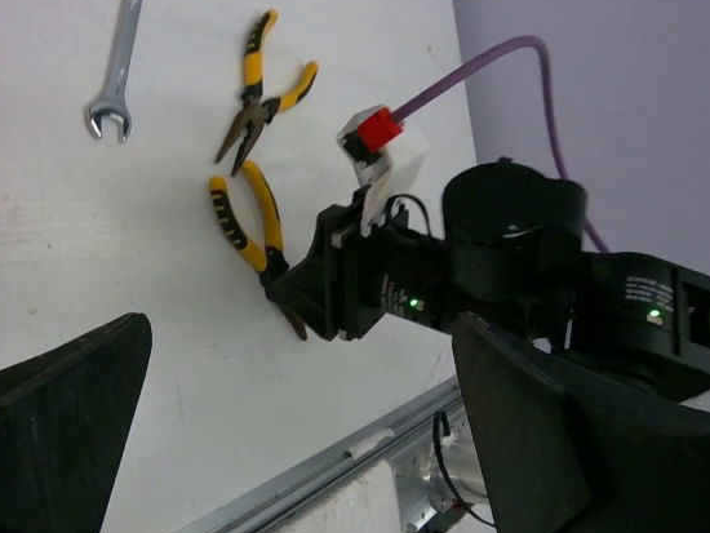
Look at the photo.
1. If the photo were rotated 180 degrees, which side of the pliers at (257, 112) would the broader wrench at (107, 105) be on, right or left?
right
2. Between the broader wrench at (107, 105) and the pliers at (257, 112), which has the smaller pixel column number, counting from the image's left edge: the pliers at (257, 112) or the broader wrench at (107, 105)?
the broader wrench
